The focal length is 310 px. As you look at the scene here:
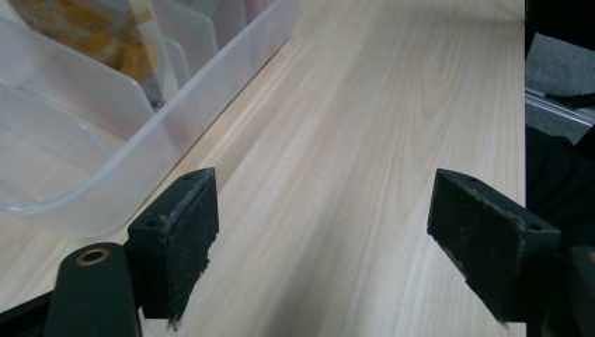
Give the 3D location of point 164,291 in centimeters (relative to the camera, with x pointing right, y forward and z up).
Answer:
(-3.1, 7.0, -2.8)

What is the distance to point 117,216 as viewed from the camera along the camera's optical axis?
142 mm

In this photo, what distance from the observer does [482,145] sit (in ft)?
0.681

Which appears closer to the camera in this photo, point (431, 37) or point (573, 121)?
point (431, 37)

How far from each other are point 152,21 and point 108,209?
0.266 feet

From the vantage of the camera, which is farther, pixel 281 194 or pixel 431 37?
pixel 431 37

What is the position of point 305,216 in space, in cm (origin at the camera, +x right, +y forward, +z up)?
(0.4, 16.8, -2.6)

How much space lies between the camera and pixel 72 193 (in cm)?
10.7

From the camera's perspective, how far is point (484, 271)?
66mm

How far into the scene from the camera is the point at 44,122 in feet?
0.431

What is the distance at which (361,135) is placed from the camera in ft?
0.662

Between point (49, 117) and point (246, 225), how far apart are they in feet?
0.320

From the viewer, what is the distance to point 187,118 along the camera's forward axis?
0.502 feet

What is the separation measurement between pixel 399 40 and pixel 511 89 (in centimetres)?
9.8

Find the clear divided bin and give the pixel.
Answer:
(105,169)

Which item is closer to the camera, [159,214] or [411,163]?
[159,214]

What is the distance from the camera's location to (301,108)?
0.209 meters

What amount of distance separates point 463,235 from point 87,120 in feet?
0.680
